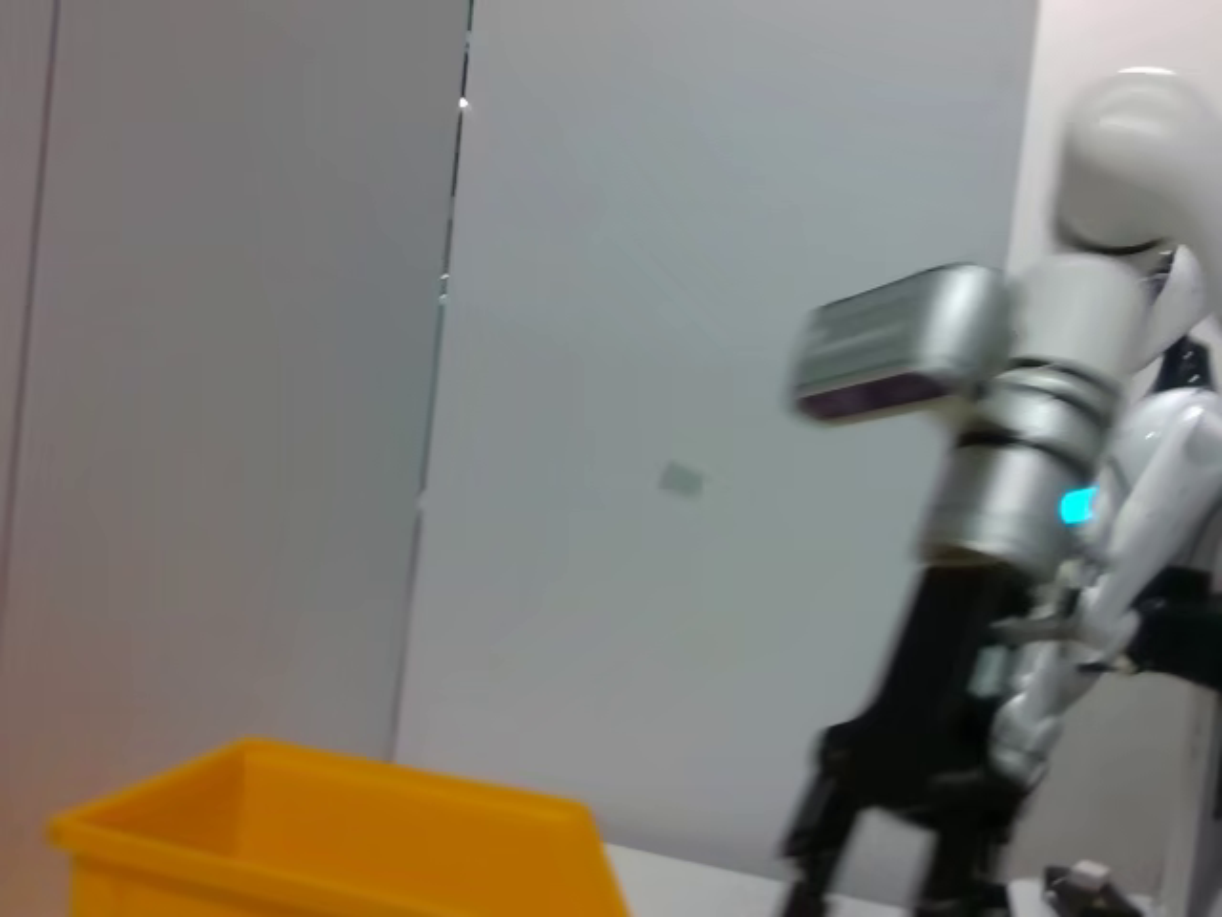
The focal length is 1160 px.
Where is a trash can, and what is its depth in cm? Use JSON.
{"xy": [327, 833], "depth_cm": 57.3}
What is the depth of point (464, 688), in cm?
88.8
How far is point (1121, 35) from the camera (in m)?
2.26
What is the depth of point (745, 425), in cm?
82.8
